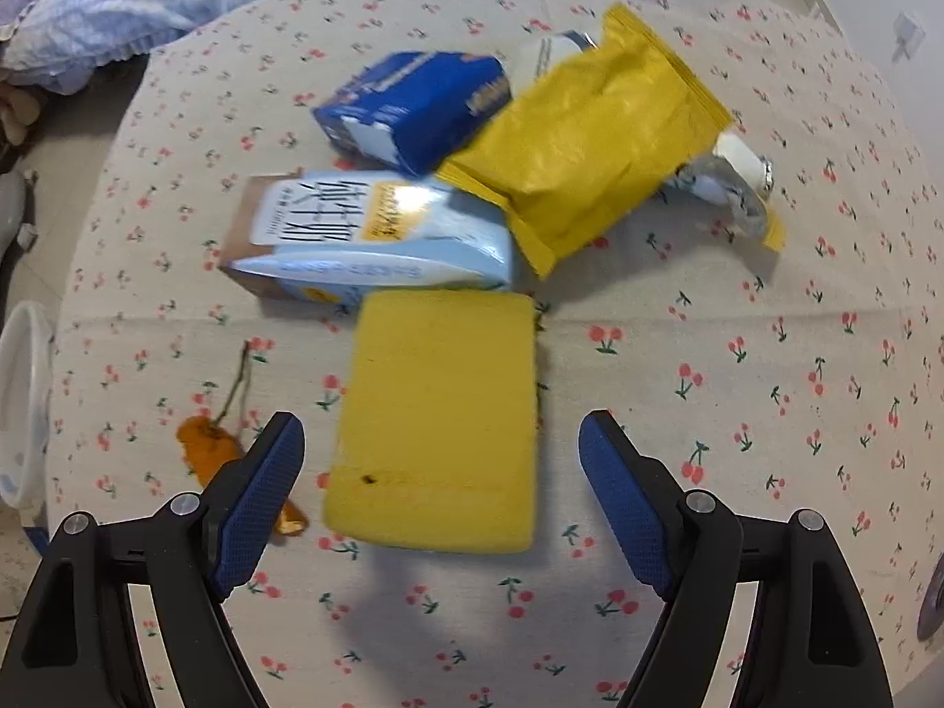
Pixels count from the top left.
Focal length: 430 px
Which side of the orange peel would I tap, left or right as seen in the image, to move it closer to the silver wrapper?
A. right B. left
Answer: B
If the photo is cropped starting at the lower edge, would the silver wrapper be removed before the yellow sponge?
A. yes B. no
Answer: B
Viewed upside down, would the yellow sponge look higher in the photo than the silver wrapper?
A. no B. yes
Answer: B
Would denying that the orange peel is to the left of the yellow sponge be a mistake?
A. no B. yes
Answer: B
Would rotating the camera to the right push the silver wrapper further from the centre of view?
A. no B. yes
Answer: A
